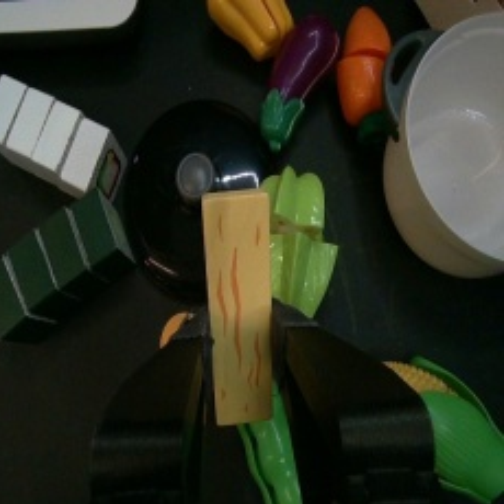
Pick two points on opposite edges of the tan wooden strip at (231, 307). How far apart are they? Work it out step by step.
Real size ~ 2.2 cm
Edges: (209, 307), (270, 307)
Size in pixels = 270 - 209 = 61 px
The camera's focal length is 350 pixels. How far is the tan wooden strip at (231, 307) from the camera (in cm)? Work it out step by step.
Distance = focal length * real size / size in pixels = 350 * 2.2 / 61 = 12.6 cm
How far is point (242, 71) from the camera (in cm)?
27.2
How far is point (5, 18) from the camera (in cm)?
25.5
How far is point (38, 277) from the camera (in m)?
0.217
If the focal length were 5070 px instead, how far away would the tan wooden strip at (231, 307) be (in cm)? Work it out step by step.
Distance = focal length * real size / size in pixels = 5070 * 2.2 / 61 = 182.9 cm
